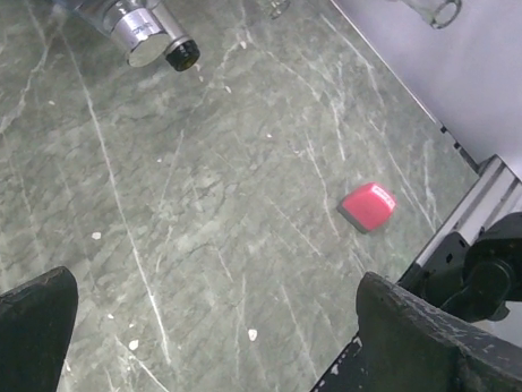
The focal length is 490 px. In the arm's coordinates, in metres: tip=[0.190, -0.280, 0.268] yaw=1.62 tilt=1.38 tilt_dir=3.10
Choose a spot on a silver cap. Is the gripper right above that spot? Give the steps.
Silver cap: at (138, 34)
Where the gripper would land: (71, 386)
Error right in the image ≈ -0.016 m, after correcting for the viewing angle (in raw pixels, the point is right of the landing spot)
Error up in the image ≈ 0.193 m
Image right, in the arm's axes = (cos(yaw), sin(yaw)) = (cos(1.62), sin(1.62)) = (-0.049, 0.999)
Image up, in the arm's axes = (-sin(yaw), cos(yaw)) = (-0.999, -0.049)
Move = error right · image right + error up · image up = -0.016 · (-0.049, 0.999) + 0.193 · (-0.999, -0.049) = (-0.192, -0.025) m
Target = tip + move = (0.190, -0.280) + (-0.192, -0.025) = (-0.002, -0.305) m
Length of the move = √((-0.192)² + (-0.025)²) = 0.194 m
Lined up (within 0.02 m)? 0.194 ≥ 0.02, so no
